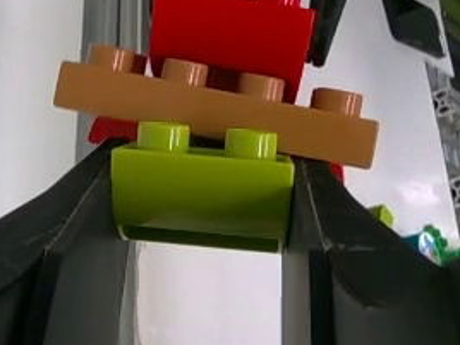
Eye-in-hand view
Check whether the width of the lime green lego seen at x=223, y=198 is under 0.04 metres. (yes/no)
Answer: Yes
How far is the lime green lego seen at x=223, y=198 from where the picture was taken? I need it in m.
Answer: 0.123 metres
